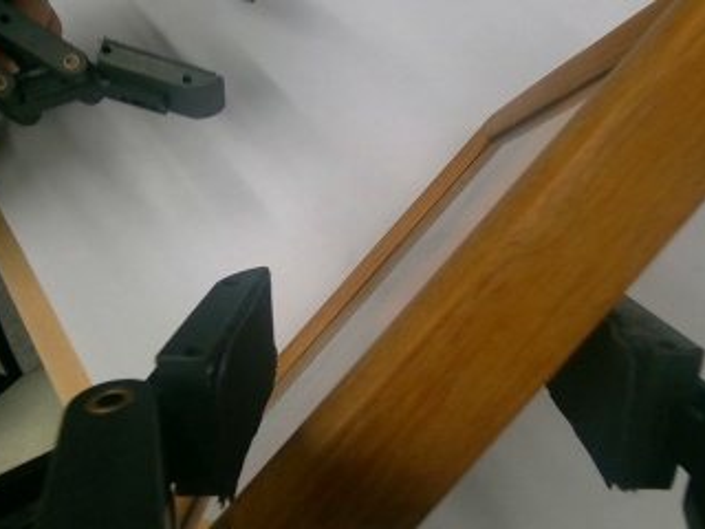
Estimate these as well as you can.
Operator: Check if pixel (538, 483) is closer to camera than pixel (38, 342).
Robot: Yes.
Operator: Pick the farther one: pixel (358, 199) or pixel (527, 486).
Robot: pixel (358, 199)
Operator: Could you tell me how far apart pixel (157, 82) and pixel (538, 483) really are? In centimetres, please.
Robot: 18.3
Operator: Roughly how far is pixel (358, 199) from pixel (483, 49) in the actual scene? In centimetres, please.
Robot: 8.0
Operator: Camera distance of pixel (157, 82)? In centimetres, please.
Robot: 15.9
Operator: Based on this photo, what's the distance between pixel (139, 100) and pixel (527, 486)? In centimetres, please.
Robot: 18.6
